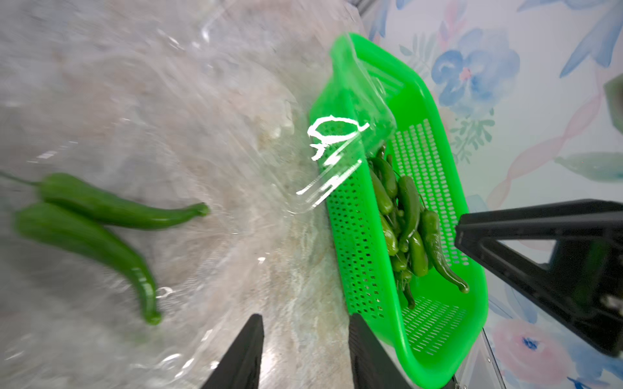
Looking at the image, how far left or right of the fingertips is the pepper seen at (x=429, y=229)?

right by 0.157 meters

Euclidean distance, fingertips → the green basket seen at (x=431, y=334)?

0.263 meters

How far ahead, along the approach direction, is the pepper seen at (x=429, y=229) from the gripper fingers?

0.169 meters

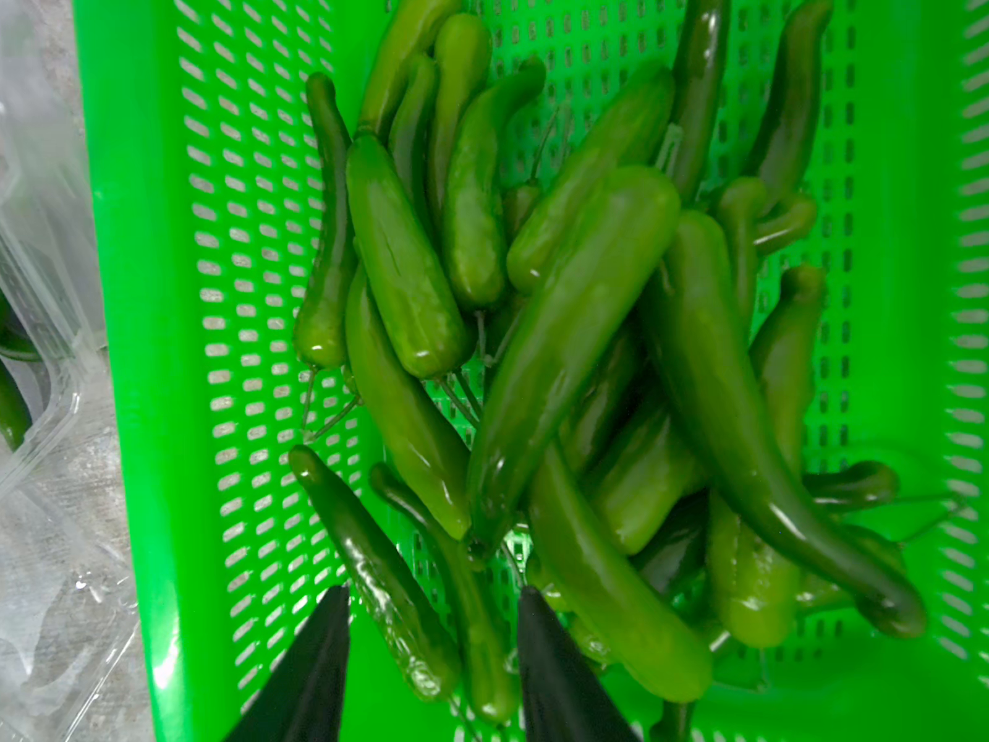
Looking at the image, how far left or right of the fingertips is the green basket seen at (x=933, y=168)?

right by 0.156 meters

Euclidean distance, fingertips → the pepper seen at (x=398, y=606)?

0.064 meters

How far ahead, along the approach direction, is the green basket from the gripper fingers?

0.085 meters

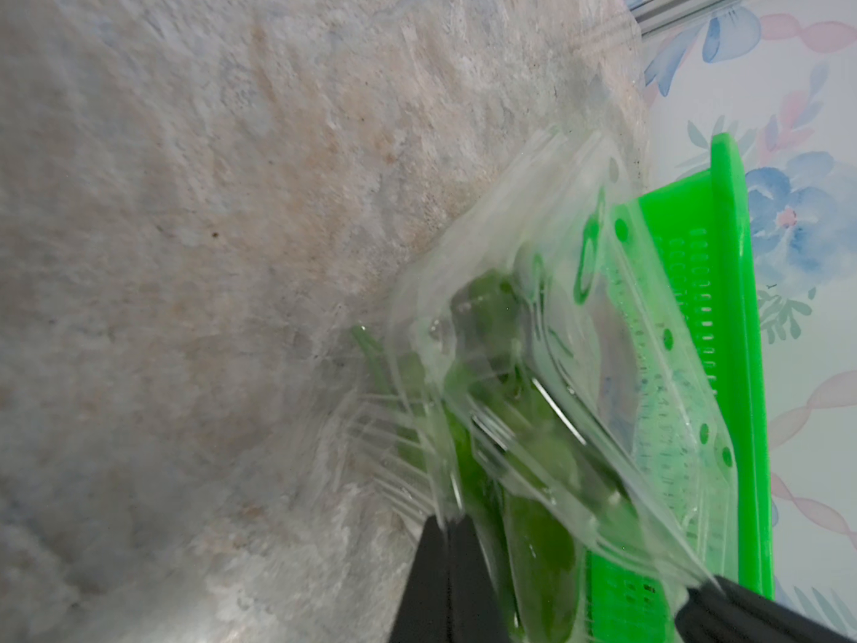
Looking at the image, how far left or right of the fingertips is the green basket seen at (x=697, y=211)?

right by 0.150 meters

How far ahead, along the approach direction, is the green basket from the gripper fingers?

0.181 meters

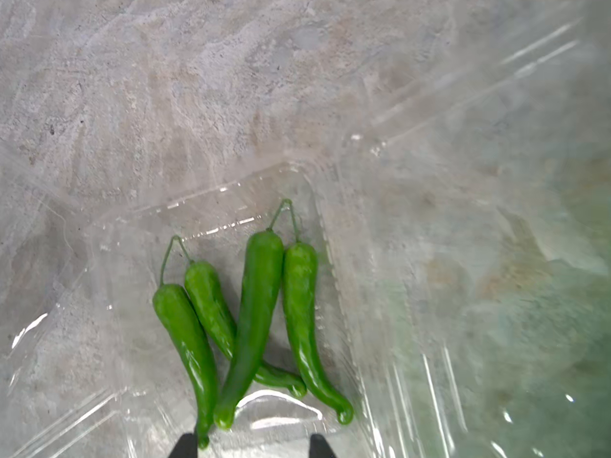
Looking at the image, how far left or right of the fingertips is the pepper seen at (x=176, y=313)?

left by 0.054 meters

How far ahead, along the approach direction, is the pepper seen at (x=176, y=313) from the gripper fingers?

0.106 meters

